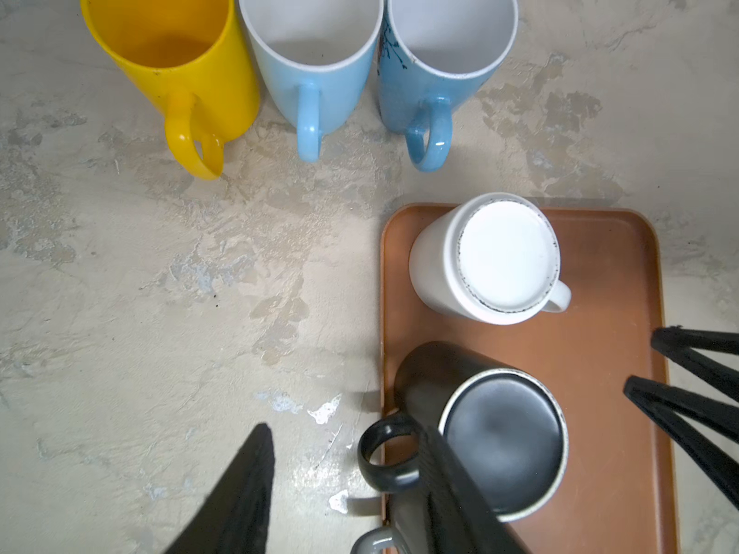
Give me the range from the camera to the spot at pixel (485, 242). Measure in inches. 8.0in
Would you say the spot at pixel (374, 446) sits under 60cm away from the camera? yep
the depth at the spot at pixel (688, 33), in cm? 34.0cm
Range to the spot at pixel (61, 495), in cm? 23.2cm
